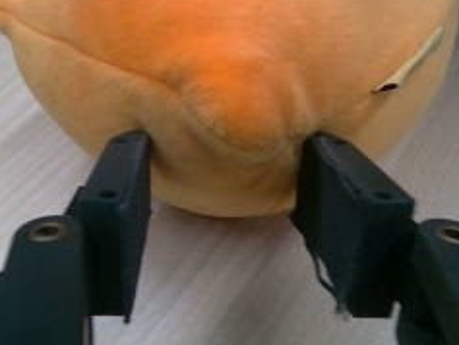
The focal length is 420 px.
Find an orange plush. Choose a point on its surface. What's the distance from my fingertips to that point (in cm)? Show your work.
Where the fingertips would meet: pixel (225, 171), depth: about 11.4 cm
Orange plush: pixel (227, 31), depth: about 10.6 cm
Forward = object depth - fingertip depth = 10.6 - 11.4 = -0.8 cm
Right of the fingertips: about 0.0 cm
Down from the fingertips: about -3.5 cm
Distance = sqrt(forward^2 + right^2 + down^2) = sqrt((-0.8)^2 + 0.0^2 + (-3.5)^2) = 3.6 cm
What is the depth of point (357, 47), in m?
0.110
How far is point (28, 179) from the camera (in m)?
0.179
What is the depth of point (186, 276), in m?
0.142
